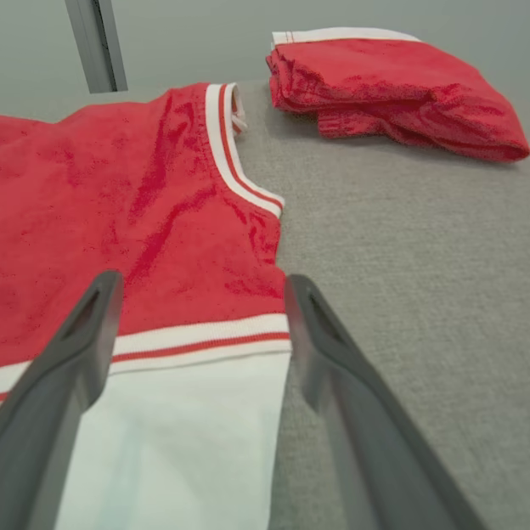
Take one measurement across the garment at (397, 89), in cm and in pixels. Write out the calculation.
Actual size ≈ 15.0 cm
Endpoints: (271, 71), (510, 105)
Size in the image = √((510 - 271)² + (105 - 71)²) = 241 px
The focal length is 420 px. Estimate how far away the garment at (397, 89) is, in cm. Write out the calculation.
Distance from the camera = focal length · actual size / size in the image = 420 · 15.0 / 241 = 26.1 cm
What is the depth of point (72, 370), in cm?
7.7
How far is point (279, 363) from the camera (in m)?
0.162
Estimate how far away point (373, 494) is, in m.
0.062
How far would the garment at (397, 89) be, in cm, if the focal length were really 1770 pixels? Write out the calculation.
Distance from the camera = focal length · actual size / size in the image = 1770 · 15.0 / 241 = 110.2 cm
